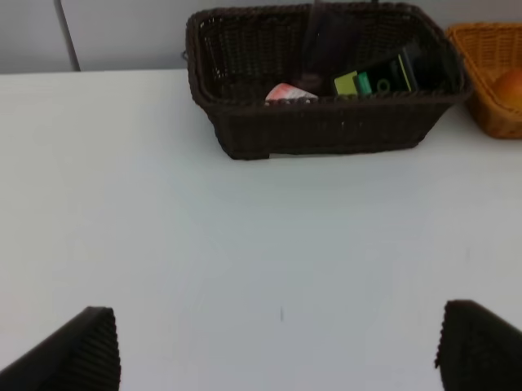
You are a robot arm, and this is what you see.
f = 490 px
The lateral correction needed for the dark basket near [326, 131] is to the right.
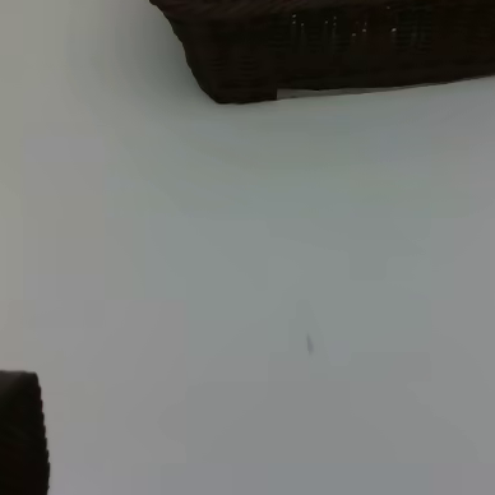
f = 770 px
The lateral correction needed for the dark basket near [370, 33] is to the right.
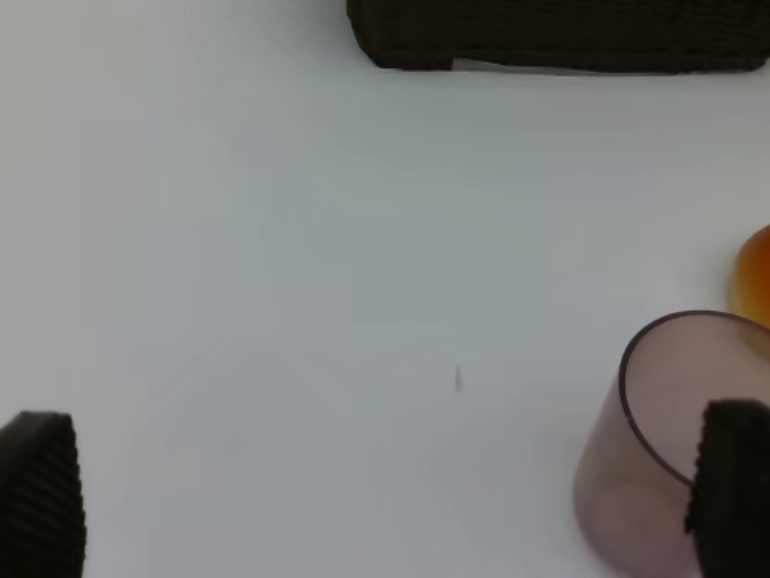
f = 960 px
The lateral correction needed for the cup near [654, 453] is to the right.
